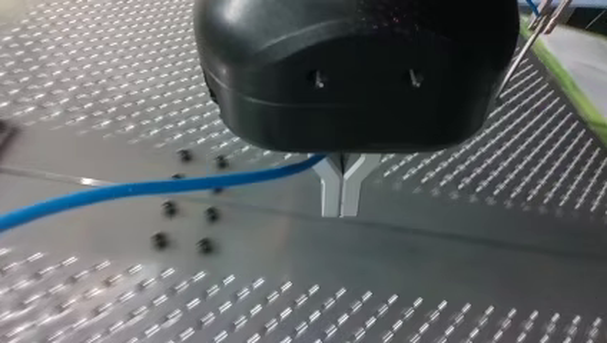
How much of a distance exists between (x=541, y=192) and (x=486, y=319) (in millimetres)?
205

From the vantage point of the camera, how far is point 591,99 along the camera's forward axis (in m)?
0.699

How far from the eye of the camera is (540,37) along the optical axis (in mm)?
852

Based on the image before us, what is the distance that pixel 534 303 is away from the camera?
35.0 cm

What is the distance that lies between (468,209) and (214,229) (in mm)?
241

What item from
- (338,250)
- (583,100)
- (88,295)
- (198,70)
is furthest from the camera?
(583,100)

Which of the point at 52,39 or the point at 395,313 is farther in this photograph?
the point at 52,39

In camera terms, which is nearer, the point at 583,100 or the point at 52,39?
the point at 52,39

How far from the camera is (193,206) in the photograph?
1.089ft

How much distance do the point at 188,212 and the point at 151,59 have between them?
0.713 feet

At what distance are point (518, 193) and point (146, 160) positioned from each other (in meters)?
0.366

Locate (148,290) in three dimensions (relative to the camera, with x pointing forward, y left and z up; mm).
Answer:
(274, 101, -67)

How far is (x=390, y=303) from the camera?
0.314 meters

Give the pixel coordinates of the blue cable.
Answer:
(145, 190)

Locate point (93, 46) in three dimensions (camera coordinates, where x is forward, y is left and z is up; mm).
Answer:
(450, 221, 143)

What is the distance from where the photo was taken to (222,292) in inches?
11.30

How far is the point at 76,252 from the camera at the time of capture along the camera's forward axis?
11.04 inches

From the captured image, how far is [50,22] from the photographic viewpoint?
46.3cm
